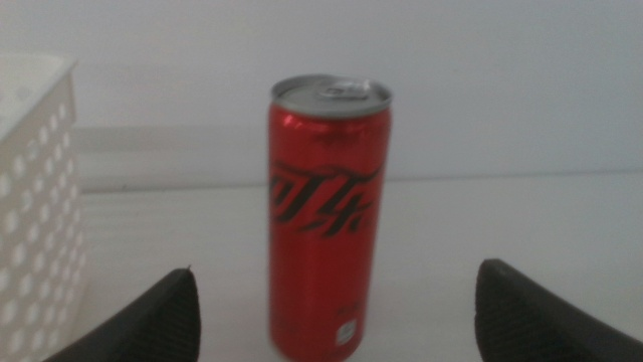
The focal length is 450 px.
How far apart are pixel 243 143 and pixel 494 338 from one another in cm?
34.2

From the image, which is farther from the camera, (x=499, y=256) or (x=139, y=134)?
(x=139, y=134)

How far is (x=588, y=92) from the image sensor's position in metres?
0.441

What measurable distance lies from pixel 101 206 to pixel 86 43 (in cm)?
13.3

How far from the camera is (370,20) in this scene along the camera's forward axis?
1.231ft

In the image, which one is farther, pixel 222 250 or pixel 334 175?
pixel 222 250

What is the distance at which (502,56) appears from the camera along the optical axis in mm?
409

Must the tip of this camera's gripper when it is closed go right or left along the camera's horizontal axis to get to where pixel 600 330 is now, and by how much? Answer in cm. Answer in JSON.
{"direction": "right", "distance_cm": 4.4}

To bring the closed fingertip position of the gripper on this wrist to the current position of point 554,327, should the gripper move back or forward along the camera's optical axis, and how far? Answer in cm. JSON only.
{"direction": "back", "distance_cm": 3.8}

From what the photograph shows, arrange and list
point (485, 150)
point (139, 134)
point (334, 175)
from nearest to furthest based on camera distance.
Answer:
point (334, 175) < point (139, 134) < point (485, 150)

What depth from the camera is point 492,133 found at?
1.477ft

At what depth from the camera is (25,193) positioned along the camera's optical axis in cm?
19.4

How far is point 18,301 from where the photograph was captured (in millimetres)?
193

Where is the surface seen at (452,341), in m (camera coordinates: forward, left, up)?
(0.285, -0.079, -0.099)

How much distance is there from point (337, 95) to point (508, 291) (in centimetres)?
13.4

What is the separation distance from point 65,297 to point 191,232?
0.115 meters

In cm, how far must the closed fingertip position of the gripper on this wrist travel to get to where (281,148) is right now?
9.0

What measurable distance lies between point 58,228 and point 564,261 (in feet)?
1.159

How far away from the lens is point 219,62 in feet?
1.235

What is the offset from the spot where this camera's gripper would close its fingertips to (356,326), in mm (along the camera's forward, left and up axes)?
(128, -12, -49)

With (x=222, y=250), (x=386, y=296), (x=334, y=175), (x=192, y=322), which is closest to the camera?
(x=192, y=322)

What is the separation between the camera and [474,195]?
0.444 meters

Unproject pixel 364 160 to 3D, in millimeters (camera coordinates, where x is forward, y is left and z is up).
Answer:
(195, -16, 10)

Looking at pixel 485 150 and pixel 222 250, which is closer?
pixel 222 250

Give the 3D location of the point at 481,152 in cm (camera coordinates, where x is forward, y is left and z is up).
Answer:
(46.1, -15.7, 3.2)

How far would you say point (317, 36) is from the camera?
376mm

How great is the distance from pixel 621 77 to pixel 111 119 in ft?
1.547
